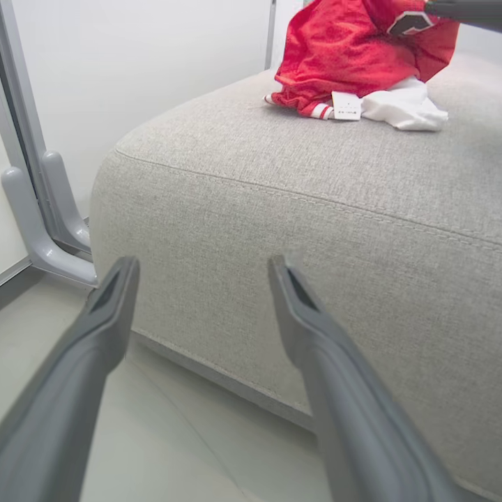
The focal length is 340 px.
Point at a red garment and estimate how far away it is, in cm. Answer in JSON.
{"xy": [364, 44], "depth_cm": 31.8}
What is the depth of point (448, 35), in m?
0.320
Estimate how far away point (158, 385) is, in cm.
50.3
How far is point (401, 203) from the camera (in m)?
0.243
